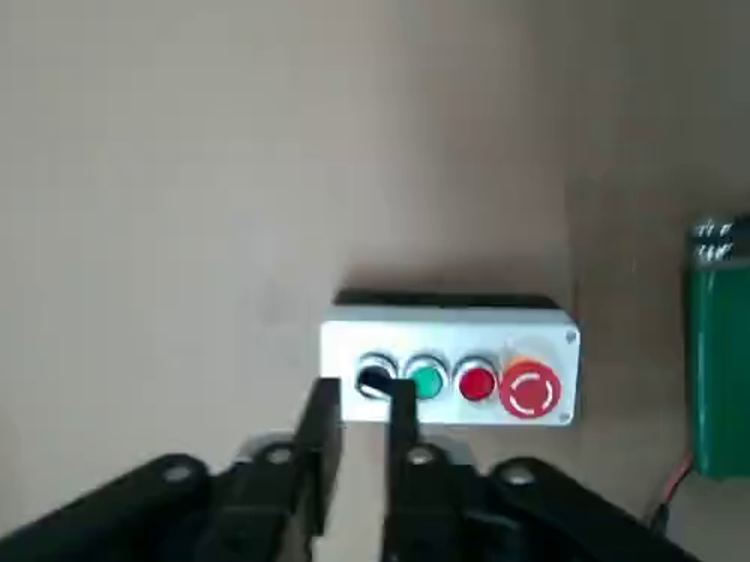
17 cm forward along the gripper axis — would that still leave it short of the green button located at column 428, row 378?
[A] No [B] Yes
[B] Yes

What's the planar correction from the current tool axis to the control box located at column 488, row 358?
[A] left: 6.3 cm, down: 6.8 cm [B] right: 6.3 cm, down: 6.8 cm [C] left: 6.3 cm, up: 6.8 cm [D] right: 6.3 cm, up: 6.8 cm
[B] right: 6.3 cm, down: 6.8 cm

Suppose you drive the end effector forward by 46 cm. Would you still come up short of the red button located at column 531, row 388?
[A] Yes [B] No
[B] No

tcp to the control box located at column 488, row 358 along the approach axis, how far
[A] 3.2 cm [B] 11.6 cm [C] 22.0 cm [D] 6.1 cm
[C] 22.0 cm

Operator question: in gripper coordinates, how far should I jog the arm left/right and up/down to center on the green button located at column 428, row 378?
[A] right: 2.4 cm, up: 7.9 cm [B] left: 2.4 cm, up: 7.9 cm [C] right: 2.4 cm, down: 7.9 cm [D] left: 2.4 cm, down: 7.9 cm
[C] right: 2.4 cm, down: 7.9 cm

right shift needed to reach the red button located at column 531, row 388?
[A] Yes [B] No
[A] Yes

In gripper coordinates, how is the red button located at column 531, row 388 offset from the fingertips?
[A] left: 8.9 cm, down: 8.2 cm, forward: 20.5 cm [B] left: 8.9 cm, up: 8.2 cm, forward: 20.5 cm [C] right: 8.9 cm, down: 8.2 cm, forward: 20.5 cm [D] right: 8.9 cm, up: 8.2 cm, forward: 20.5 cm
[C] right: 8.9 cm, down: 8.2 cm, forward: 20.5 cm

